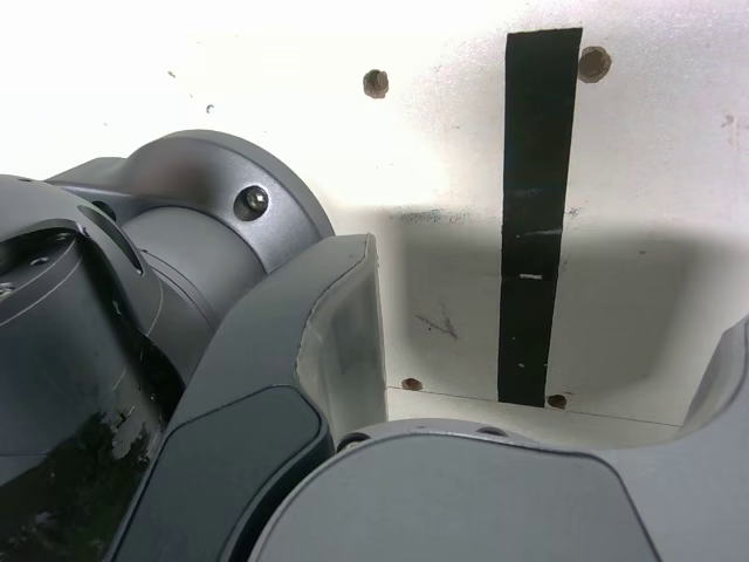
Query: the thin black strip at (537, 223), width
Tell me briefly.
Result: The physical width of the thin black strip at (537, 223) comes out to 2.0 cm.
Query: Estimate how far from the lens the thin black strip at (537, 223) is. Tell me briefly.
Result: Looking through the camera, the thin black strip at (537, 223) is about 15.7 cm away.
